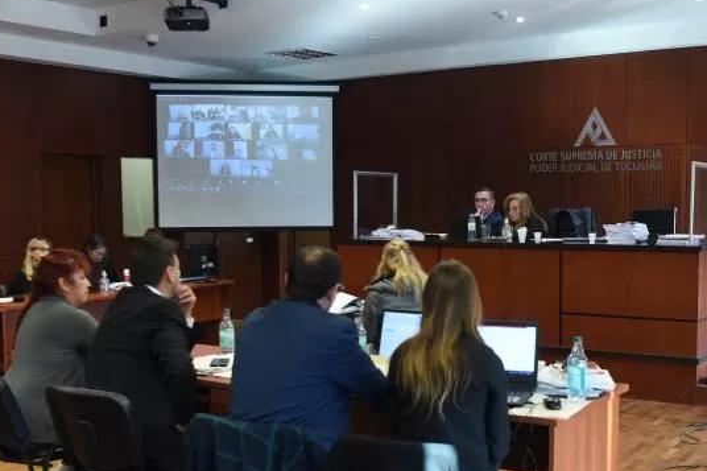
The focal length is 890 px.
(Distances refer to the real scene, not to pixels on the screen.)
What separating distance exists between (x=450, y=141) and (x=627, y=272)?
3.77 metres

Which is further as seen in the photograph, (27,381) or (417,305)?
(417,305)

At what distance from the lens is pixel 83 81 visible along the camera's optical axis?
9.97m

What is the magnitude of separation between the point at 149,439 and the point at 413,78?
746cm

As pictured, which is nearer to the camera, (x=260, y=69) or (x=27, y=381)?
(x=27, y=381)

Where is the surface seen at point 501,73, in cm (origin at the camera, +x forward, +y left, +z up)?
(952, -158, 172)

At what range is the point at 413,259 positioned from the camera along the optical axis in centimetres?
473

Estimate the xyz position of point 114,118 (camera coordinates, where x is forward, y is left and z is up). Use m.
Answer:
(10.29, 2.66, 1.30)

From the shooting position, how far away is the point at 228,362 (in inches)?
164

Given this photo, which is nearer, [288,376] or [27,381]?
[288,376]

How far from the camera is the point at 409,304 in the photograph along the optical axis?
4.48 m

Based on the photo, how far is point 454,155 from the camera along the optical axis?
9.92 metres

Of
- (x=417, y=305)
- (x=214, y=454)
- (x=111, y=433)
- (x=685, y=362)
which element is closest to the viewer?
(x=214, y=454)

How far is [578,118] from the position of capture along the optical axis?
9010 mm

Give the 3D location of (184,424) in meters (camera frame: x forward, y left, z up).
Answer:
(3.43, 0.65, -0.72)

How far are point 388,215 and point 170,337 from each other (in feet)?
24.3

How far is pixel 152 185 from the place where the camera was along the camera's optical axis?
35.4 ft

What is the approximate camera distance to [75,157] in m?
10.2

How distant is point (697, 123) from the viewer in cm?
827

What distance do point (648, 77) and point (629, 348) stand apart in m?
3.19

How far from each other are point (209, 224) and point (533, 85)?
3.87 m

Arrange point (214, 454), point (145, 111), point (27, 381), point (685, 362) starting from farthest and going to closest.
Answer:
point (145, 111)
point (685, 362)
point (27, 381)
point (214, 454)

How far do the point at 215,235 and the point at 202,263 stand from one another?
1621 mm
